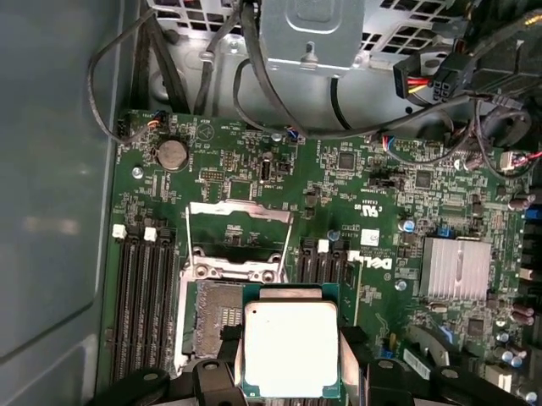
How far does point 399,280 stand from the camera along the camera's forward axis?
0.244m

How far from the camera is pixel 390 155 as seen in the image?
0.744ft

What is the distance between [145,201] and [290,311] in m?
0.141

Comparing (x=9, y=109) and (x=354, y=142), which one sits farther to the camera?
(x=354, y=142)

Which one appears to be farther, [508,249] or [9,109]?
[508,249]

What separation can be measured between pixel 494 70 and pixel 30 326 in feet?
0.872

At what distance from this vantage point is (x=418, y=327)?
211mm

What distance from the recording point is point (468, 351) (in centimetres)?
24.8

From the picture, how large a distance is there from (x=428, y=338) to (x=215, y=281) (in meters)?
0.140

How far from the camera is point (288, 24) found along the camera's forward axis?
0.156m

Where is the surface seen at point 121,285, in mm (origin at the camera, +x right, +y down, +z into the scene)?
(-104, 54, 231)

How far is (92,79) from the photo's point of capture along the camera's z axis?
7.61 inches

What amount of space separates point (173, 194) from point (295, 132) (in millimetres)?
95

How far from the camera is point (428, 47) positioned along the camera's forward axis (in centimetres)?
22.6

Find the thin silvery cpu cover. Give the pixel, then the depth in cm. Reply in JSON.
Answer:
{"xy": [241, 211], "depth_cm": 23.8}

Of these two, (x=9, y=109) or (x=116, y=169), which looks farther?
(x=116, y=169)

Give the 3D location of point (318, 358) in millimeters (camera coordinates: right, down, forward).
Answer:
(20, 65, 143)

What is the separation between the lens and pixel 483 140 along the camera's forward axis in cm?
23.8
